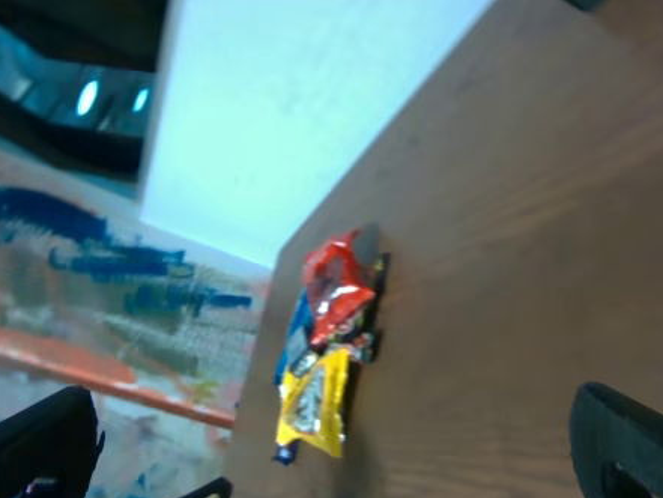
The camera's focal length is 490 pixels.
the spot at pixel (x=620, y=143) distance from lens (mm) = 313
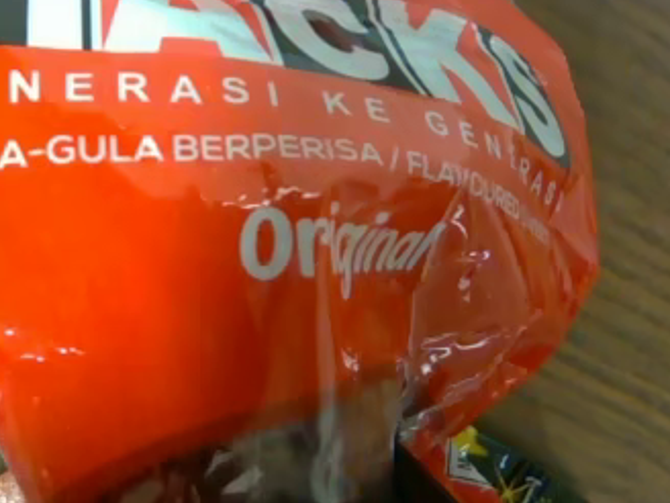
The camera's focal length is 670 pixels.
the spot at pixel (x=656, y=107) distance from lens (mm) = 150
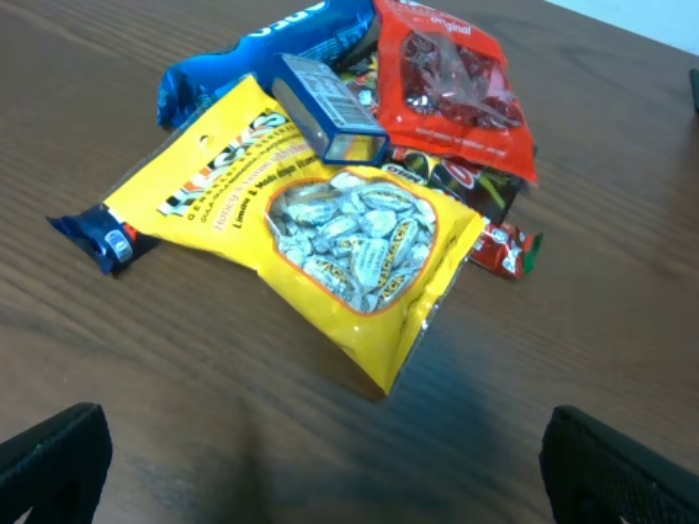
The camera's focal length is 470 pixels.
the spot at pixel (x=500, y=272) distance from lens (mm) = 272
